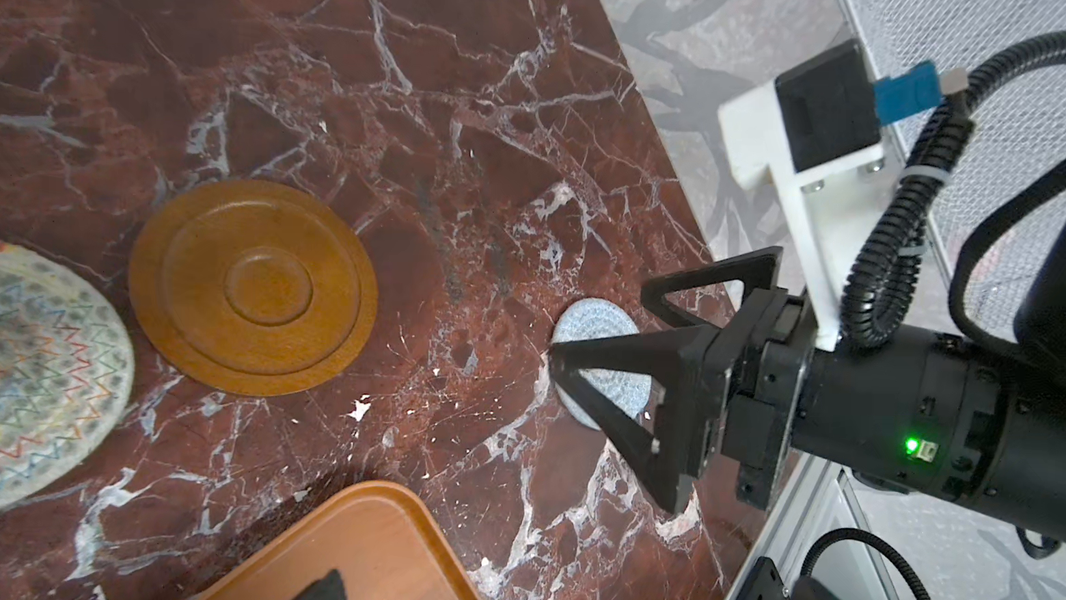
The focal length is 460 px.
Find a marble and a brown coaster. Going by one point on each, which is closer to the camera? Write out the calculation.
Marble: pixel (404, 74), depth ≈ 32.7 cm
Brown coaster: pixel (254, 294), depth ≈ 24.1 cm
Depths: 24.1 < 32.7
Answer: brown coaster
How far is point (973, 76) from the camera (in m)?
0.142
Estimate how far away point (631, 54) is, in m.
0.568
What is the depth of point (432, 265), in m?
0.312
